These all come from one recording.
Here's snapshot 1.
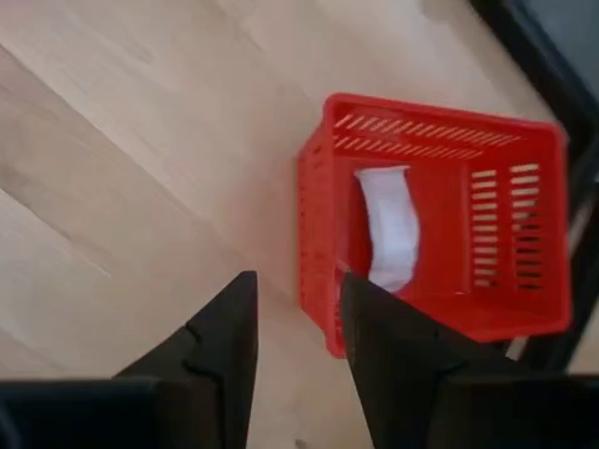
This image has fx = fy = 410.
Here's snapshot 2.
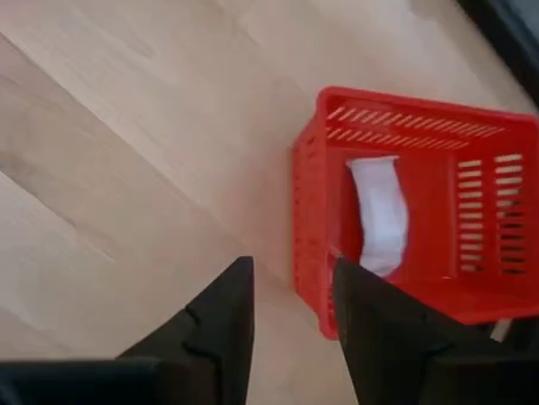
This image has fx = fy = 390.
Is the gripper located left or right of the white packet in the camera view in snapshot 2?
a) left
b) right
a
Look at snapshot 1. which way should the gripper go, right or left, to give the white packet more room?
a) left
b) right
a
